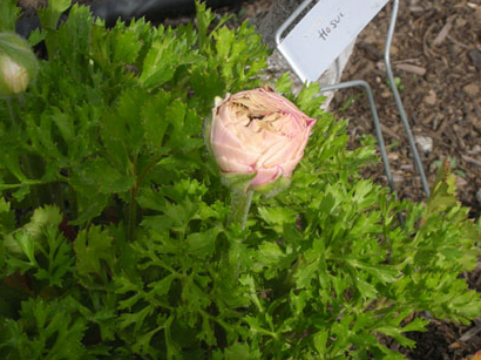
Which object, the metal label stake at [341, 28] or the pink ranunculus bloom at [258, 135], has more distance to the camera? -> The metal label stake.
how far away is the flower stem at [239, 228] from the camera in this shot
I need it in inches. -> About 21.6 inches.
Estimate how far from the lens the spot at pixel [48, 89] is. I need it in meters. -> About 0.587 meters.
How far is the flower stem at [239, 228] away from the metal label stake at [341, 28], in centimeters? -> About 21.1 centimeters.
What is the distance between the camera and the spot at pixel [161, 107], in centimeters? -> About 52.7 centimeters.
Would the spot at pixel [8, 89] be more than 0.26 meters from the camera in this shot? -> Yes.
